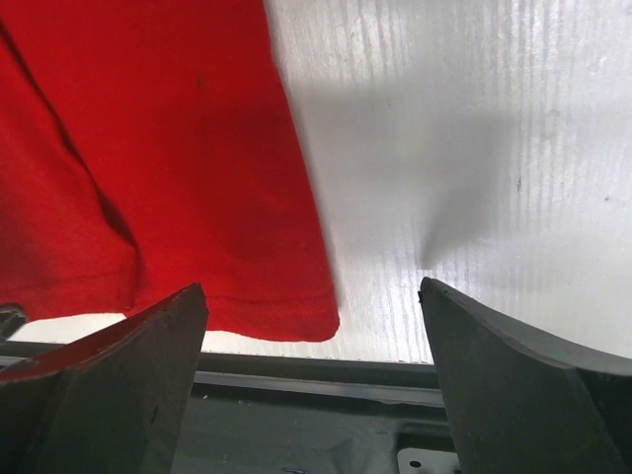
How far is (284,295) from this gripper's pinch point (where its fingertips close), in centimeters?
3.0

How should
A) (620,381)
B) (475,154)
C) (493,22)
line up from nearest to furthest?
(620,381) < (493,22) < (475,154)

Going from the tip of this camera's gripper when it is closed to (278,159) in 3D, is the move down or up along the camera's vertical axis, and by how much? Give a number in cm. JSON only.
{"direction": "up", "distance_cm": 5.0}

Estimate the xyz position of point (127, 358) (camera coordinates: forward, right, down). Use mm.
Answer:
(85, -43, 26)

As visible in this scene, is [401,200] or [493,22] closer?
[493,22]

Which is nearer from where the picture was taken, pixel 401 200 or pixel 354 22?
pixel 354 22

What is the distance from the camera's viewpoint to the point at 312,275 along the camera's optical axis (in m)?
0.167

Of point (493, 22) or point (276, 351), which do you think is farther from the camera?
point (276, 351)

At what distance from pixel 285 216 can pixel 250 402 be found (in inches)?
5.42

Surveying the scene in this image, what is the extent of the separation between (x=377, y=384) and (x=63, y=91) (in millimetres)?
201

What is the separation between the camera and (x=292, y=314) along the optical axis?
0.585 ft

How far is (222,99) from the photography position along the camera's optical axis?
0.138 meters

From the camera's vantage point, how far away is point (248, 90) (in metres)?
0.135

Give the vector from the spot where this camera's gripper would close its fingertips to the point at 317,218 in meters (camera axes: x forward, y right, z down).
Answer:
(0.005, 0.002, -0.028)

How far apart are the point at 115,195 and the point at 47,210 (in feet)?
0.129

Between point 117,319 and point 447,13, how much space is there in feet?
0.752

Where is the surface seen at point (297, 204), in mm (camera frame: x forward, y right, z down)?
(153, -8, -16)

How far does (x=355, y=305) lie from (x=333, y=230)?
0.040 m

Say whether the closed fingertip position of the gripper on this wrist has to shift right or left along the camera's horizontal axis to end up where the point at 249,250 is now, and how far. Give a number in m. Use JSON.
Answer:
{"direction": "left", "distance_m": 0.028}

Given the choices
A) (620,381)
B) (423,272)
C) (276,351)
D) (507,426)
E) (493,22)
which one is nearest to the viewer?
(620,381)

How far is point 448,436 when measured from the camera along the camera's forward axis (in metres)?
0.200

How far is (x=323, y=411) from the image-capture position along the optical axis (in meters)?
0.221

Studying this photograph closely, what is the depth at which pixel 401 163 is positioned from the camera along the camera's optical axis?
139 mm

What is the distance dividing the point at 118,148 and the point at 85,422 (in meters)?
0.121

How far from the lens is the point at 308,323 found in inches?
7.06

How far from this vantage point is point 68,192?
0.172m

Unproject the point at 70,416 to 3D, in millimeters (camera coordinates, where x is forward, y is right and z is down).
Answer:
(66, -43, 30)
